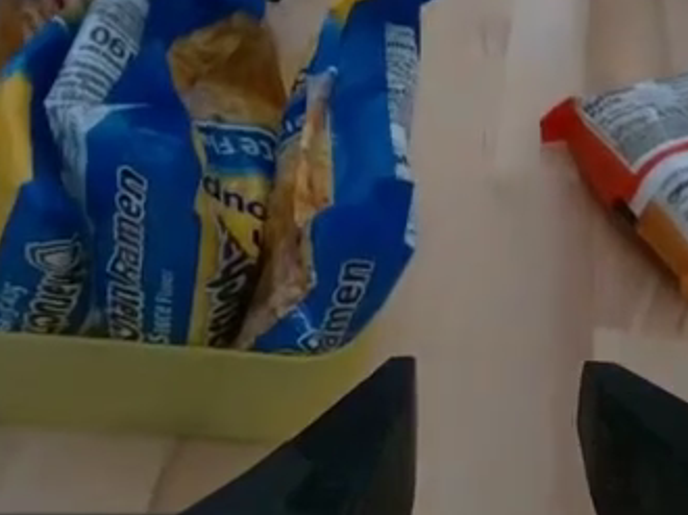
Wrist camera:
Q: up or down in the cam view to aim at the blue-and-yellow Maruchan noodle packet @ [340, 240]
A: Up
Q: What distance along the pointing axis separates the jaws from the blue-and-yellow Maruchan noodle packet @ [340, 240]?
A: ~0.040 meters
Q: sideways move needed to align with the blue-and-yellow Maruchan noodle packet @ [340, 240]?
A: 0.032 meters to the left
